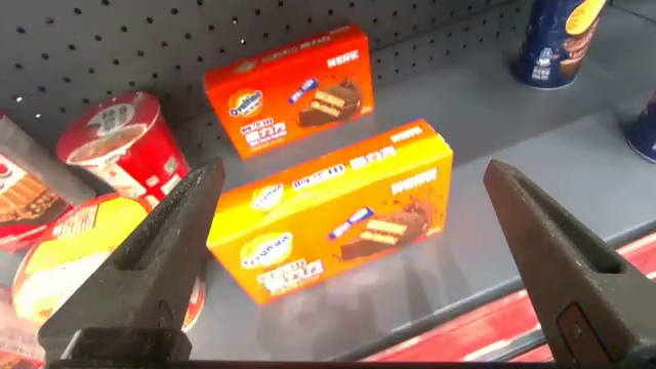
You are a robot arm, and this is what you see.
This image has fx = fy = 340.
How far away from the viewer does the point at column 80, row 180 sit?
Approximately 38.6 cm
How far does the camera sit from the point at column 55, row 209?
Approximately 36.2 cm
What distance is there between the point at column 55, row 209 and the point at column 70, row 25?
Approximately 19.2 cm
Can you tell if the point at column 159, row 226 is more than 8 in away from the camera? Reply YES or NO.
NO
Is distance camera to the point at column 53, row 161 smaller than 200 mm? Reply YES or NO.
NO
